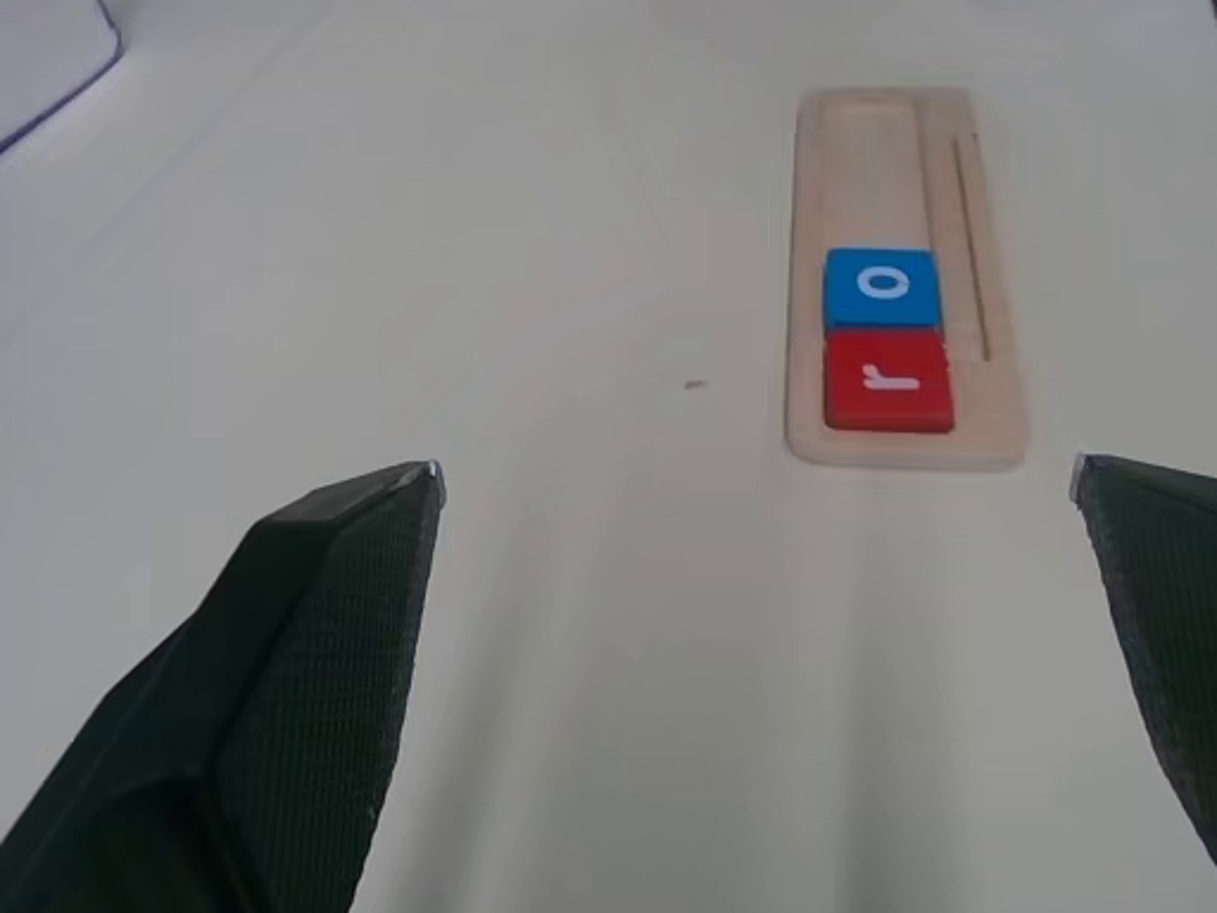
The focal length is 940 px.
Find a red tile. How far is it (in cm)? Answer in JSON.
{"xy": [885, 376], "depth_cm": 22.8}
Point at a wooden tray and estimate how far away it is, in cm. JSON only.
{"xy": [890, 167], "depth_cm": 29.0}
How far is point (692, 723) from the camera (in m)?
0.184
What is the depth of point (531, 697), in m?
0.190
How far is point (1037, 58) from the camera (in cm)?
32.9
